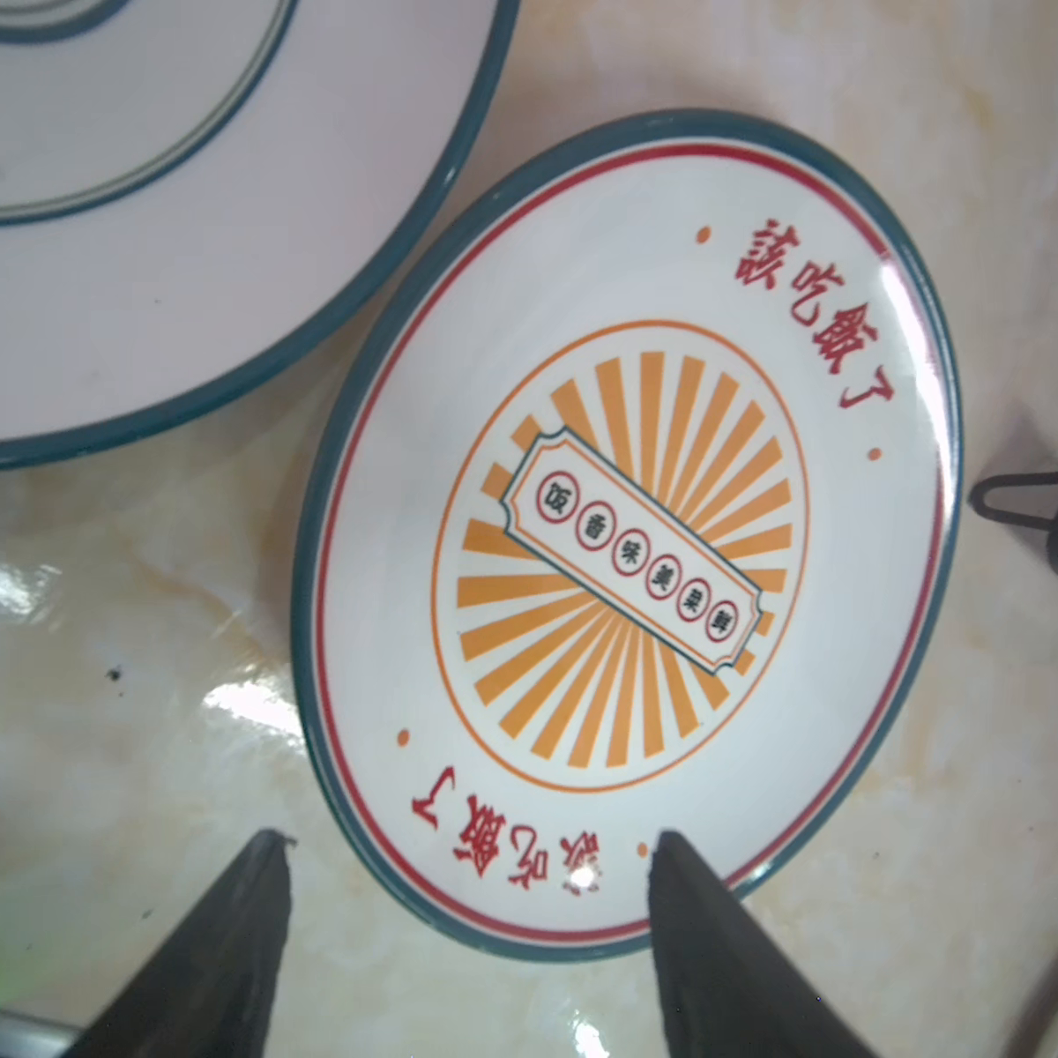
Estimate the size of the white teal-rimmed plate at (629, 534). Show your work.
Physical size ≈ 19.7 cm
Opposite edges: (488, 949), (764, 122)
Size in pixels = √((764 - 488)² + (949 - 122)²) = 872 px
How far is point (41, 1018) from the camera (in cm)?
13.4
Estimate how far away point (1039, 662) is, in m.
0.26
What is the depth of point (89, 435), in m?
0.10
